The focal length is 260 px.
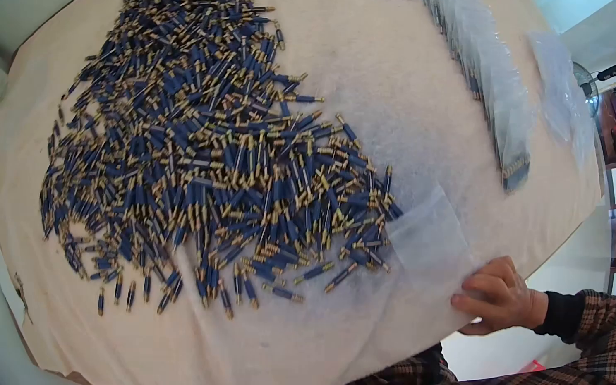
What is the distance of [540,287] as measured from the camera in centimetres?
25.2

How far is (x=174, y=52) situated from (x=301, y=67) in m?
0.145

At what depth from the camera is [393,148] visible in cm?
24.5

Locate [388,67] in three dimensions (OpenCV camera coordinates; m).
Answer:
(0.090, -0.141, 0.252)

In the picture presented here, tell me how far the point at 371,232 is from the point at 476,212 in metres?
0.131

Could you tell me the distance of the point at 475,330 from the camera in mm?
232

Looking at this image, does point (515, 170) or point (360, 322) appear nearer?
point (360, 322)

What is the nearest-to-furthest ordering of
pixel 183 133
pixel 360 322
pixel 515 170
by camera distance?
pixel 183 133
pixel 360 322
pixel 515 170

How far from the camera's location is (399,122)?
0.247m

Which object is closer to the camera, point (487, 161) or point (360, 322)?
point (360, 322)

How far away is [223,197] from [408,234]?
0.171m

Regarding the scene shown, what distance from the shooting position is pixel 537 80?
10.58 inches

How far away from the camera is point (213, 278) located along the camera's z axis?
215 millimetres

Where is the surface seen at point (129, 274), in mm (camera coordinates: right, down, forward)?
(-186, 88, 206)

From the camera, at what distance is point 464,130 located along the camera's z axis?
0.832ft

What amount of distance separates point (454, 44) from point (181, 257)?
0.398 metres

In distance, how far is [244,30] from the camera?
0.231m

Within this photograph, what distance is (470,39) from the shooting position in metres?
0.217

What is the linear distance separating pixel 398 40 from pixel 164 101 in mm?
277

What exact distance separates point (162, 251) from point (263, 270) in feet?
0.323

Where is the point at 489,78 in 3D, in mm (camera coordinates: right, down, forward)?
(207, -128, 214)

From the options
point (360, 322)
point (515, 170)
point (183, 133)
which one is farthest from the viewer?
point (515, 170)
